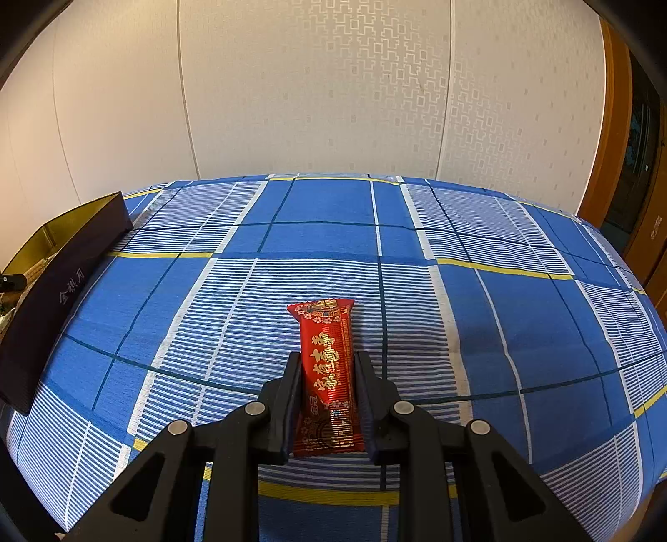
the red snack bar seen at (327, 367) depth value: 11 cm
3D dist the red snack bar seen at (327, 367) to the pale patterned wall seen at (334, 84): 34 cm
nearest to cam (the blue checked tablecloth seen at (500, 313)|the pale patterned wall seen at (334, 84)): the blue checked tablecloth
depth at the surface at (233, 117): 29 cm
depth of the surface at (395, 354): 13 cm
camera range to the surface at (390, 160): 33 cm
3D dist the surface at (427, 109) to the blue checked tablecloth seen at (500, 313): 30 cm
